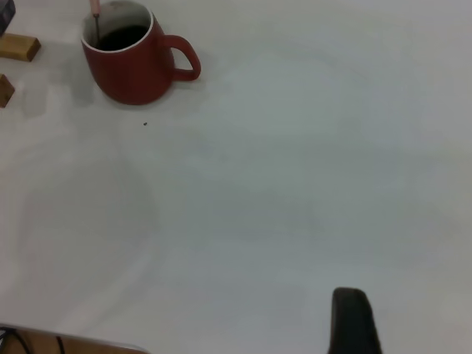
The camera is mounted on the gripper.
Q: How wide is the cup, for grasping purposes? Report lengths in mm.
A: 93
